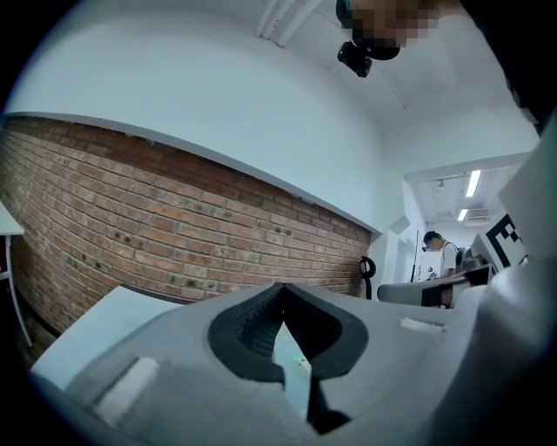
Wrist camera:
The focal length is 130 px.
Depth estimate for the spot at pixel (298, 125), please.
Answer:
About 0.647 m
Depth estimate for the spot at pixel (298, 294), please.
Answer:
About 0.086 m
Depth estimate for the spot at pixel (199, 182), please.
Answer:
About 0.533 m
Depth estimate for the spot at pixel (330, 161), please.
Answer:
About 0.754 m
Depth estimate for the spot at pixel (279, 123), please.
Answer:
About 0.589 m
